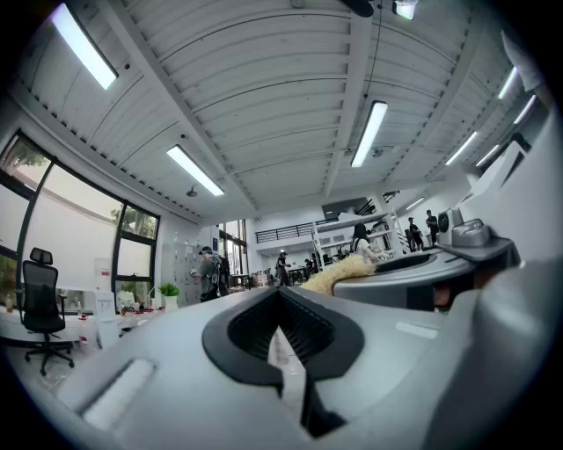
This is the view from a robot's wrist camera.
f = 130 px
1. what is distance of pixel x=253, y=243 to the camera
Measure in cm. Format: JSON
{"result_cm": 583}
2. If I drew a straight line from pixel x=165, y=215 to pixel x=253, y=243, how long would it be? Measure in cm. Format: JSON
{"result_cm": 371}
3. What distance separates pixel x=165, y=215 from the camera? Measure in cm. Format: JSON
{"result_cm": 274}
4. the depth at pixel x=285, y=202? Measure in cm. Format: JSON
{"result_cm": 367}
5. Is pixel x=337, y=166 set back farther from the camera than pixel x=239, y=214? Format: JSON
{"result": false}
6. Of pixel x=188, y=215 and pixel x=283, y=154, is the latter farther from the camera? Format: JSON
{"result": false}
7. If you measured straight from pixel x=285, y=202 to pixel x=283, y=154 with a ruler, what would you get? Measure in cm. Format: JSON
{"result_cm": 166}
